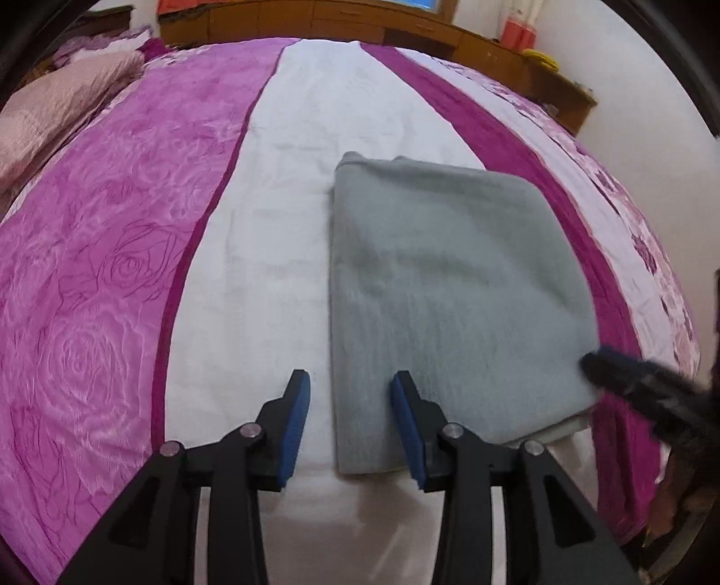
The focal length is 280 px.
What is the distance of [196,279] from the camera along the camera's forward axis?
0.484 ft

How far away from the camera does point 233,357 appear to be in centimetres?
12.9

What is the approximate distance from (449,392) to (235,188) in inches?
8.39

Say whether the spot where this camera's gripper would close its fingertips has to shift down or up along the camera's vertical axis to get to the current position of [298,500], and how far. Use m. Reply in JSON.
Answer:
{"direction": "down", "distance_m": 0.051}

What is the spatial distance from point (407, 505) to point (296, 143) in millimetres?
306

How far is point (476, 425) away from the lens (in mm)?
102

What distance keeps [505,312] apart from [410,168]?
0.379 feet

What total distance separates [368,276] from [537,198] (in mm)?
150

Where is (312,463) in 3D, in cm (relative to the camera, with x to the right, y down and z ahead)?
(-1.6, 7.0, 10.9)

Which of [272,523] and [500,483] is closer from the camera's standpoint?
[500,483]

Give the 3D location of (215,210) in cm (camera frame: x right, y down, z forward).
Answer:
(-10.1, -7.3, 18.4)

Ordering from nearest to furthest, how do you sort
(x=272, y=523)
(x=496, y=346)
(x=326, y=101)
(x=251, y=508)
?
(x=251, y=508) → (x=272, y=523) → (x=496, y=346) → (x=326, y=101)

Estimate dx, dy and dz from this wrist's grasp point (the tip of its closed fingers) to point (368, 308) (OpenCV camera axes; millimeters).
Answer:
(10, -34, 3)

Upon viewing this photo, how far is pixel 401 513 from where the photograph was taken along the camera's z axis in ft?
0.336

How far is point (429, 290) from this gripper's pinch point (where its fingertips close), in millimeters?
60

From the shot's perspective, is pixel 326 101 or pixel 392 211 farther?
pixel 326 101

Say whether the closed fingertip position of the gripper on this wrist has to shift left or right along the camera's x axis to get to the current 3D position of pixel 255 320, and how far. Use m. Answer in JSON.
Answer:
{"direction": "left", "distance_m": 0.049}

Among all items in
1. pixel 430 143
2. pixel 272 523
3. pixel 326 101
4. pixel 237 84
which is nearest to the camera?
pixel 272 523

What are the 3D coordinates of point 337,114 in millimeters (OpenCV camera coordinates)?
(-14, -244, 289)

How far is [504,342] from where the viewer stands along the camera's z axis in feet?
0.409

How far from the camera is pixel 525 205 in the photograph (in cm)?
16.0

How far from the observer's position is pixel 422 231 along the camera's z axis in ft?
0.505

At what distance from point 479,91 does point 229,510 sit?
0.955 metres

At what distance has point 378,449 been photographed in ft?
0.340

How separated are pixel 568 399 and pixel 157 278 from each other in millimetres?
248

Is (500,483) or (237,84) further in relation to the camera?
(237,84)

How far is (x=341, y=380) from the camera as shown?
123 mm
